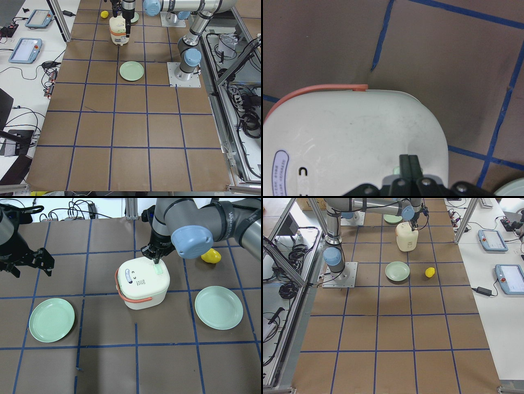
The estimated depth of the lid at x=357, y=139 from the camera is 16 cm.
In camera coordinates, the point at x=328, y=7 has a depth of 34 cm.
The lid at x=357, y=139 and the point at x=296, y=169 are 6 cm apart.
